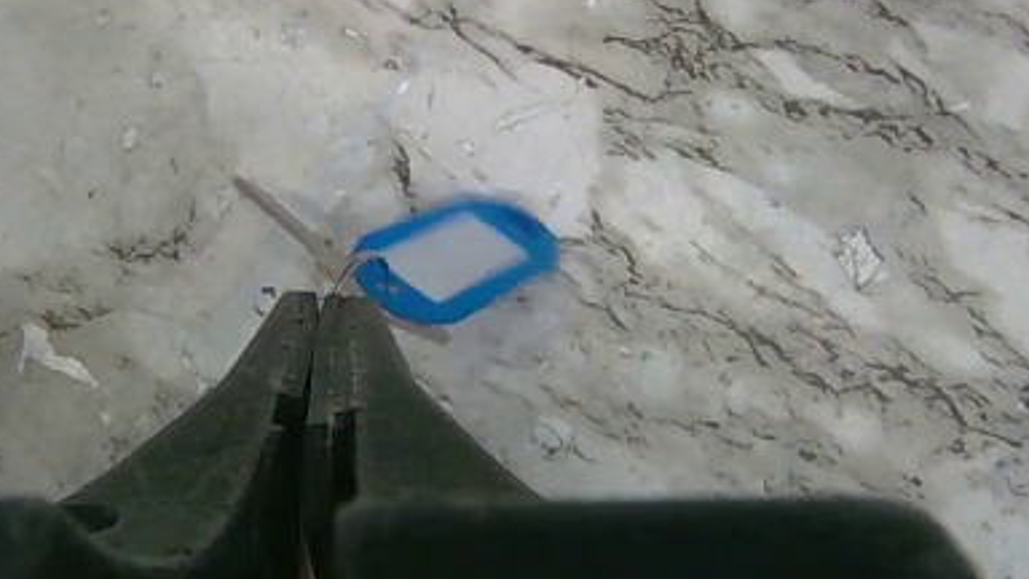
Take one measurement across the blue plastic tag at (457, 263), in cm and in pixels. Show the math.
Actual size ≈ 2.0 cm
Edges: (436, 209), (476, 309)
Size in pixels = √((476 − 436)² + (309 − 209)²) = 108 px
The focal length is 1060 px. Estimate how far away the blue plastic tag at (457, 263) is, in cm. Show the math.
Depth = focal length × actual size / size in pixels = 1060 × 2.0 / 108 = 19.6 cm
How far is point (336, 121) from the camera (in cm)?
20.3
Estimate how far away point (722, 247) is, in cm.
20.3
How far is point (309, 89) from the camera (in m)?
0.20
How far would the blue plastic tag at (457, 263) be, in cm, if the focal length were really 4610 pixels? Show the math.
Depth = focal length × actual size / size in pixels = 4610 × 2.0 / 108 = 85.4 cm
